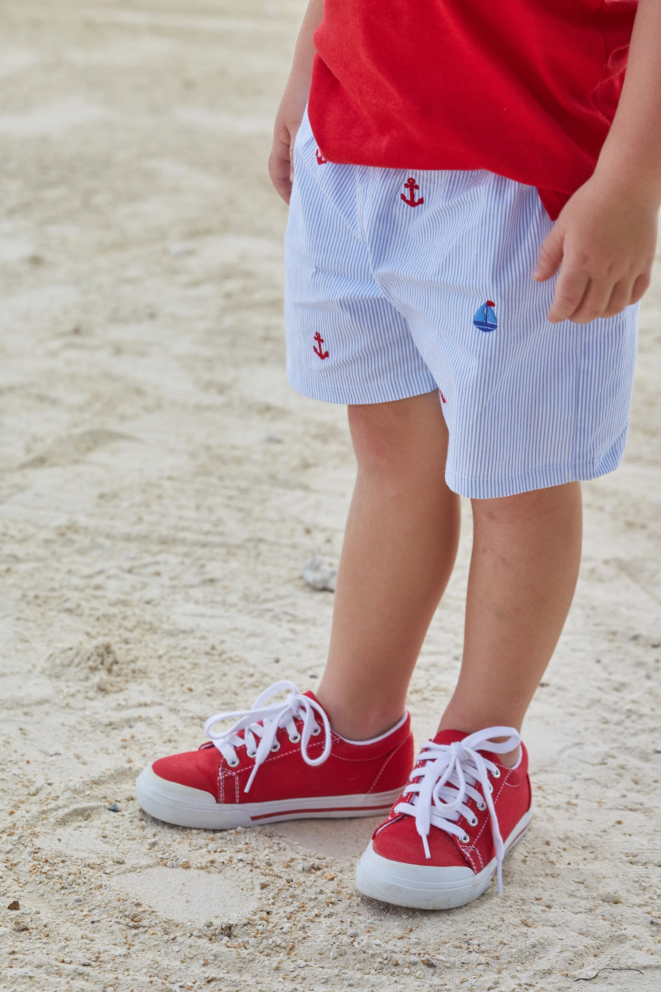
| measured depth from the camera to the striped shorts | 82.4 cm |
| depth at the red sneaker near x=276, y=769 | 95.4 cm |
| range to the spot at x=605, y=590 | 124.2 cm |
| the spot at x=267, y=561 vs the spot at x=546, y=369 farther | the spot at x=267, y=561 |
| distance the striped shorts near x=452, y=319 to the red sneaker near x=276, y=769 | 30.6 cm |
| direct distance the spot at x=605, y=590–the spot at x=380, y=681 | 34.8 cm |
